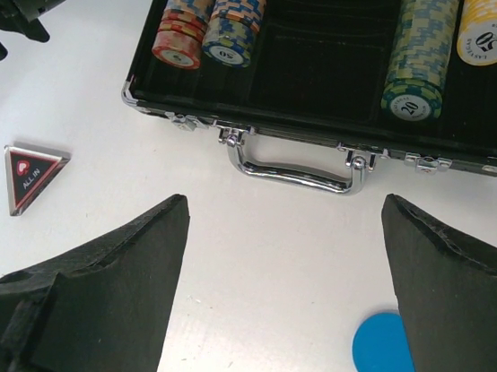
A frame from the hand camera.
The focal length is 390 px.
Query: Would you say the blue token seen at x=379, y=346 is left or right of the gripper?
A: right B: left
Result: A
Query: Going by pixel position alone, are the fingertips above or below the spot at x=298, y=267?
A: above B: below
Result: A
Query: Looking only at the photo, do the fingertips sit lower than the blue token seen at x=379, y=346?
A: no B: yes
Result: A
